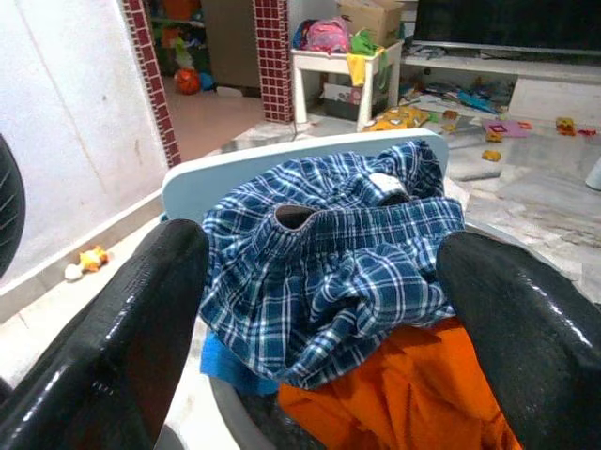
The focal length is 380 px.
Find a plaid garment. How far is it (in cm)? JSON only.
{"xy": [314, 278], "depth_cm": 25.9}
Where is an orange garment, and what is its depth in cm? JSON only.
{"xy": [420, 394], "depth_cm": 26.3}
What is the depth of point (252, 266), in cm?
25.3
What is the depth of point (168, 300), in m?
0.072
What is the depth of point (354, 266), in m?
0.253
